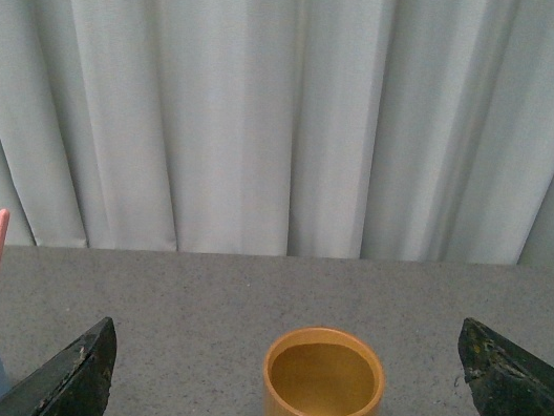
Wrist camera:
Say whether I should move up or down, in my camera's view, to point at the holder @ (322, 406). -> Go down.
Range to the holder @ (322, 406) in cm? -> 34.1 cm, roughly.
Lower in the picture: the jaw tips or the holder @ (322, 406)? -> The holder @ (322, 406) is lower in the picture.
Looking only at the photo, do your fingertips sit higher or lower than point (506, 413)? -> In the photo, the fingertips appear higher than point (506, 413).
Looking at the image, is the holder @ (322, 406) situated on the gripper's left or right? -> Right, no doubt.
